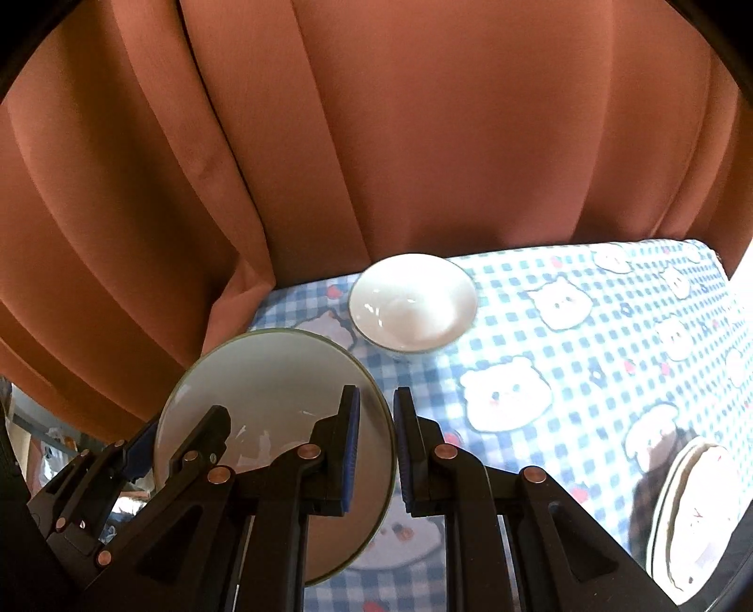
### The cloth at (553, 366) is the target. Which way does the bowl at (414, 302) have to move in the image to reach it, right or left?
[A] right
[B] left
A

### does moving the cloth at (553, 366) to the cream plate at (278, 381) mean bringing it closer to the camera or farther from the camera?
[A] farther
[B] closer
B

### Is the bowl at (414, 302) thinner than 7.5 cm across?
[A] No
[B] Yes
A

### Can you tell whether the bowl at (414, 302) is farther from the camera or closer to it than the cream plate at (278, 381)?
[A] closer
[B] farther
B

